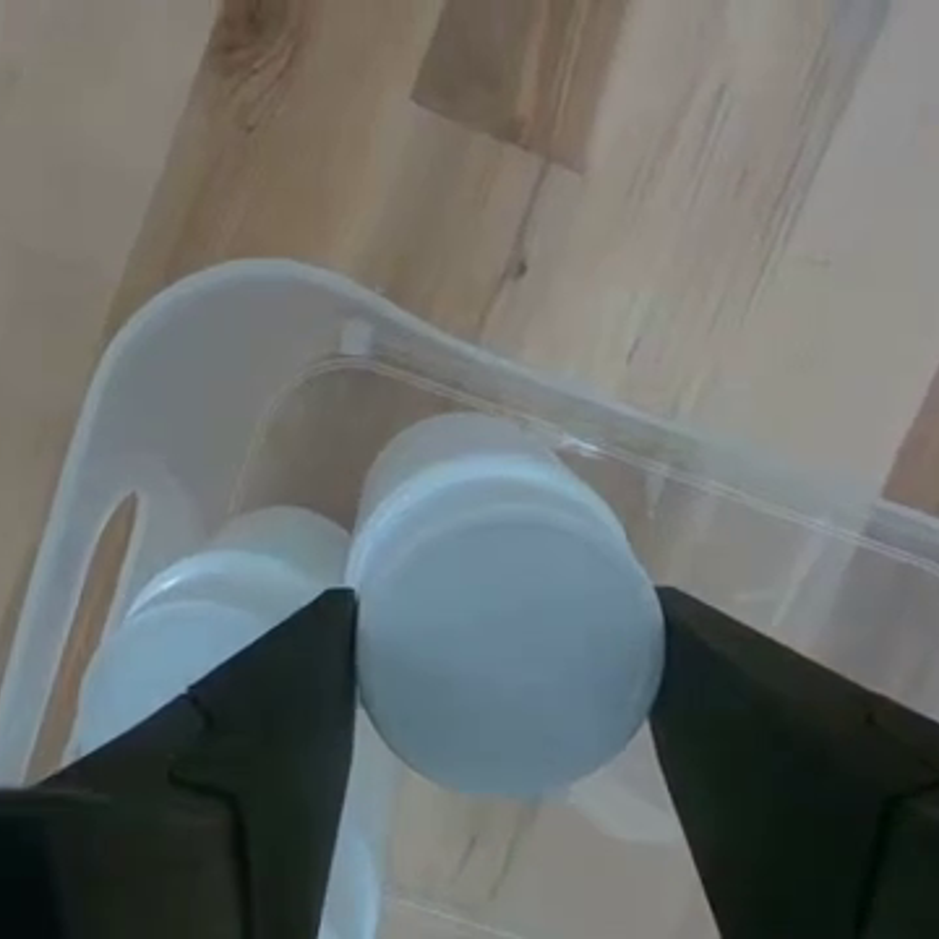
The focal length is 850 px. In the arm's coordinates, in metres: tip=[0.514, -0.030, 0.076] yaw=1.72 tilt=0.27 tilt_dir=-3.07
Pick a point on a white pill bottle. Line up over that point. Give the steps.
White pill bottle: at (502, 629)
Where the gripper would land: (499, 623)
Offset right in the picture ≈ -0.001 m
Offset up in the picture ≈ 0.002 m
Picture right, in the arm's axes = (cos(yaw), sin(yaw)) = (cos(1.72), sin(1.72)) = (-0.149, 0.989)
Picture up, in the arm's axes = (-sin(yaw), cos(yaw)) = (-0.989, -0.149)
Move = offset right × picture right + offset up × picture up = -0.001 × (-0.149, 0.989) + 0.002 × (-0.989, -0.149) = (-0.002, -0.001) m
New position = tip + move = (0.514, -0.030) + (-0.002, -0.001) = (0.512, -0.031) m
Distance to move = √((-0.002)² + (-0.001)²) = 0.002 m
Lined up before moving (within 0.02 m)? 0.002 < 0.02, so yes
